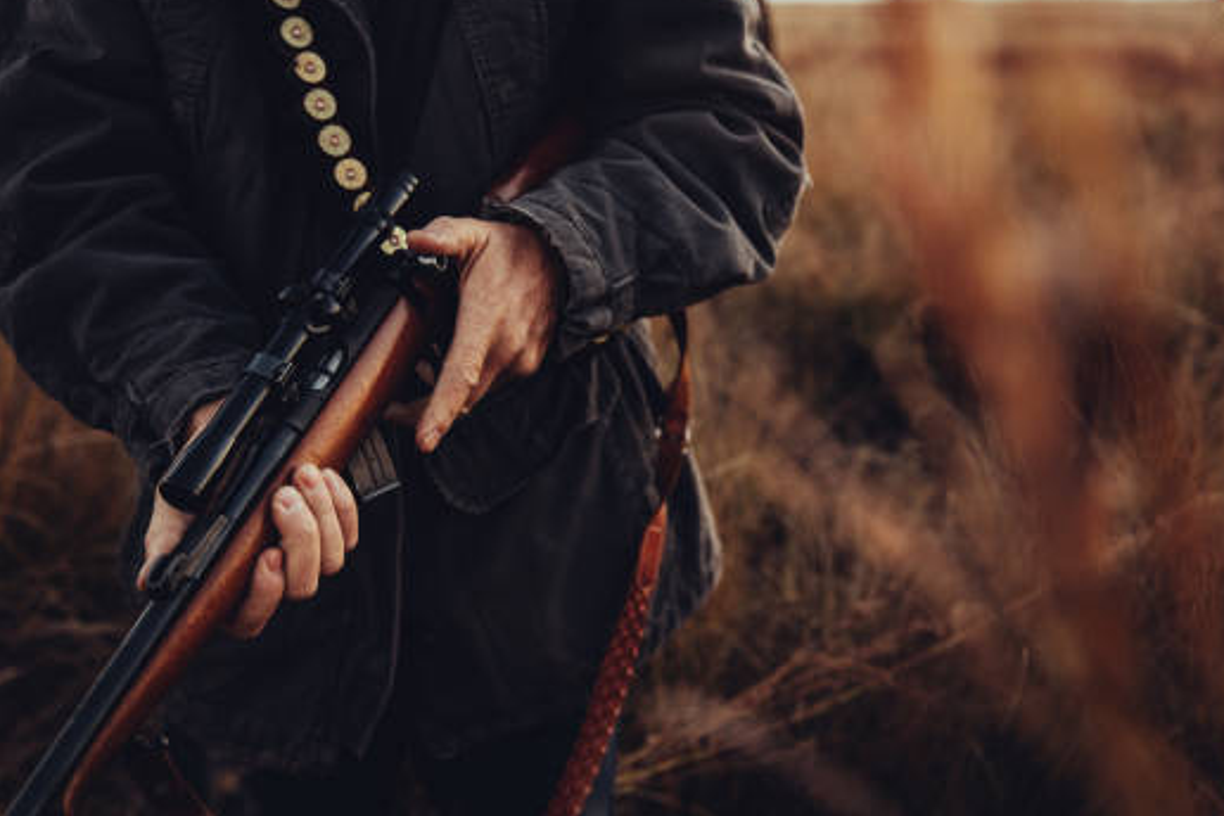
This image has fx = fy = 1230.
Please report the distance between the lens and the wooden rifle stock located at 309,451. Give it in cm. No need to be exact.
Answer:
77 centimeters
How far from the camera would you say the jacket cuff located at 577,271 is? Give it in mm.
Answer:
791 millimeters
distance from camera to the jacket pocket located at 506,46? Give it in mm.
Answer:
847 millimeters
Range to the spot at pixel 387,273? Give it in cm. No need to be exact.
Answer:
80 centimeters
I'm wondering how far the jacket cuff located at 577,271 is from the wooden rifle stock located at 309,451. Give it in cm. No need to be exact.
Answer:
20 centimeters
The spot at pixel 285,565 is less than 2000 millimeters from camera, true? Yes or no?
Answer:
Yes
